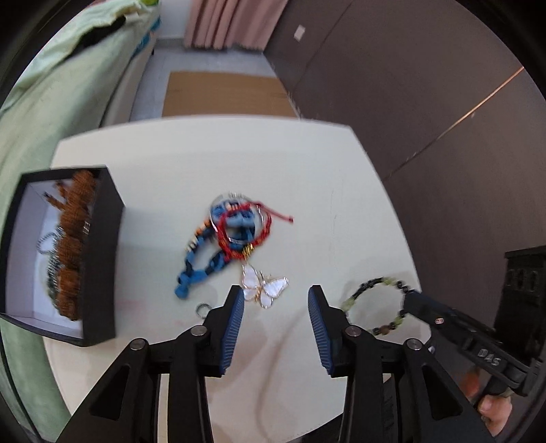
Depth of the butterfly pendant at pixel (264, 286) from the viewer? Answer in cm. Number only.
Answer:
17.5
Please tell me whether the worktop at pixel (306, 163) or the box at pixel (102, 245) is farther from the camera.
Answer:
worktop
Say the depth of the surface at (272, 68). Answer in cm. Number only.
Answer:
111.6
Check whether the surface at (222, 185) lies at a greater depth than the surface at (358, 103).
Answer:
no
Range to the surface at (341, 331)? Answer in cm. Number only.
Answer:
8.1
